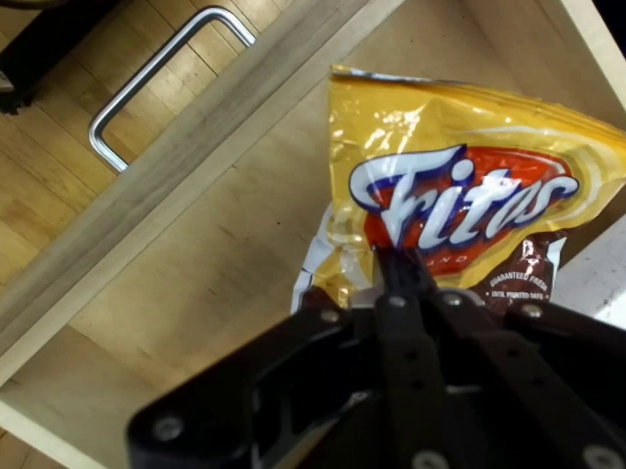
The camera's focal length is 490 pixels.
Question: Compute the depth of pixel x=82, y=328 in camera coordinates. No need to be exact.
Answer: Around 34 cm

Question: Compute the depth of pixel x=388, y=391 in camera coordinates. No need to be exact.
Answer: Around 9 cm

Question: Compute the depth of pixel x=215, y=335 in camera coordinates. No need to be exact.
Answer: Around 37 cm

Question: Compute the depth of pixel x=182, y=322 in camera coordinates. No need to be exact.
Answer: Around 36 cm

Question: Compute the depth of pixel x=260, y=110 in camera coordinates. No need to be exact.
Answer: Around 23 cm

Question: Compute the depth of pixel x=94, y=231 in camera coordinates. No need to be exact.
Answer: Around 21 cm

